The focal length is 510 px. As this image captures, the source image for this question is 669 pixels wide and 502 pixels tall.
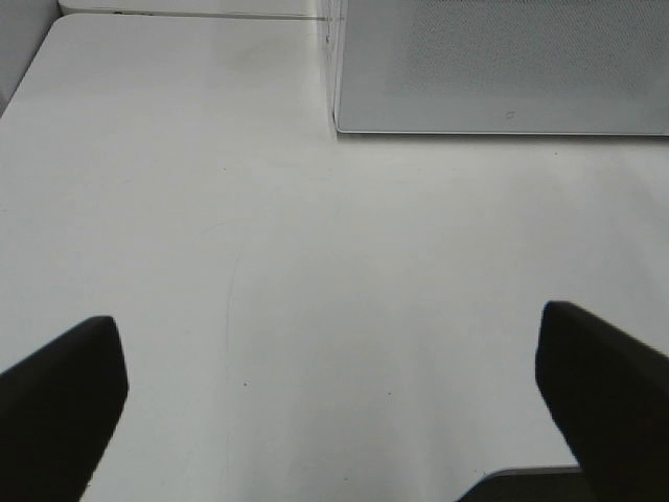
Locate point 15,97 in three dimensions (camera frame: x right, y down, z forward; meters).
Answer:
(-0.349, -0.143, 0.572)

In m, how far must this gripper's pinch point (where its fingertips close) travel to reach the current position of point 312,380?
0.276

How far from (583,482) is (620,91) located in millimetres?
364

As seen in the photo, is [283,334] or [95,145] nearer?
[283,334]

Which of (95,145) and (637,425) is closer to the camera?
(637,425)

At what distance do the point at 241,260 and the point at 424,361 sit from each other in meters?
0.175

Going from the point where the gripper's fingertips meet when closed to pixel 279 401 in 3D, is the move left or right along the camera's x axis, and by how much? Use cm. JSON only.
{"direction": "left", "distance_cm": 3.8}

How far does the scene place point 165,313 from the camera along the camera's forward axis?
0.413 m

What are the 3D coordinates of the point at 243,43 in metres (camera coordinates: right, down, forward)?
(-0.114, -0.235, 0.661)

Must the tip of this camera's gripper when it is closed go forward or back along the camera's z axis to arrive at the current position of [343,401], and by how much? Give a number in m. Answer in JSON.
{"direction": "forward", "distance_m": 0.254}

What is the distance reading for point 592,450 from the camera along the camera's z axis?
0.102 metres

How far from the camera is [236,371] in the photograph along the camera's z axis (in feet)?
1.264

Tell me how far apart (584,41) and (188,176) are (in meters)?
0.388

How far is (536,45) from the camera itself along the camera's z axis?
0.467 metres

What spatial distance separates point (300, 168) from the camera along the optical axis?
1.714 ft

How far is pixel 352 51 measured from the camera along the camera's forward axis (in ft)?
1.502

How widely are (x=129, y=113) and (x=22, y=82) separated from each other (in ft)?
0.456

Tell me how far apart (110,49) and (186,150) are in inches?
8.36

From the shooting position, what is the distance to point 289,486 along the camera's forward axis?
0.338m

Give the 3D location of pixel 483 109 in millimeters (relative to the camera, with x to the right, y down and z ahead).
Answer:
(152, -119, 521)

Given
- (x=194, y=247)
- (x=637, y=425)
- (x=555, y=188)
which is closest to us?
(x=637, y=425)

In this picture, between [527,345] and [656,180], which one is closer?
[527,345]

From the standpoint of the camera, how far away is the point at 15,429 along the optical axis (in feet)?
0.270

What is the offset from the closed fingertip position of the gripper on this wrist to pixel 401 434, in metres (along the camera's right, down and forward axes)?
(0.049, 0.112, 0.242)

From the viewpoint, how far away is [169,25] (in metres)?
0.680

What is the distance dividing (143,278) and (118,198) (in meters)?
0.099

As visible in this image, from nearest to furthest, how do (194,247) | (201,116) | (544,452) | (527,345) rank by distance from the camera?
(544,452) → (527,345) → (194,247) → (201,116)
